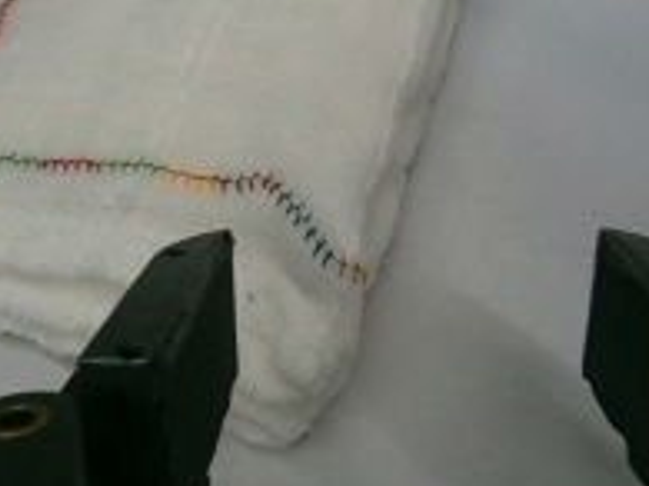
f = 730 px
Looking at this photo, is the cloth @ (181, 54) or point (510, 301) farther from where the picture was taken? cloth @ (181, 54)
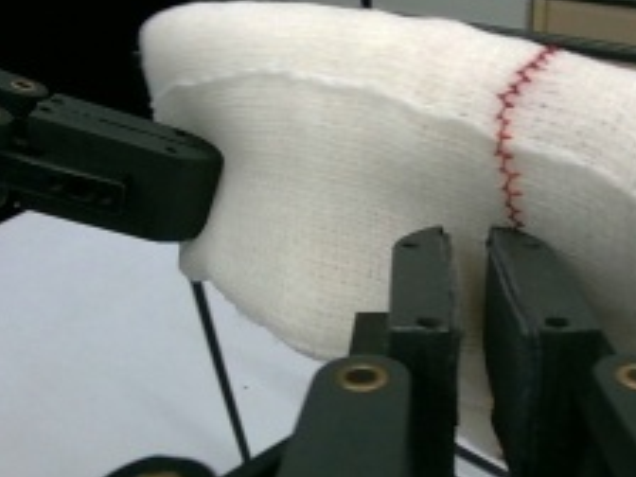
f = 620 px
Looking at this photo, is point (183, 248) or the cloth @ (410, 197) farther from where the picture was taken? point (183, 248)
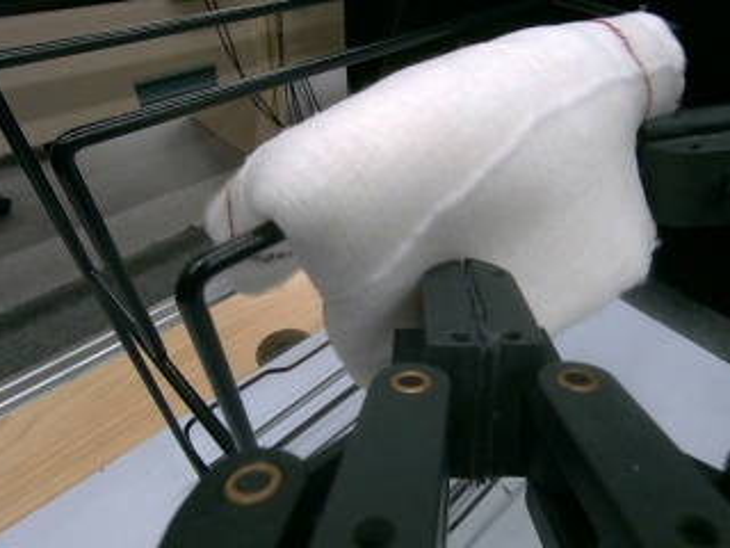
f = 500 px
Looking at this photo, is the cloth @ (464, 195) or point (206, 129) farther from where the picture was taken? point (206, 129)
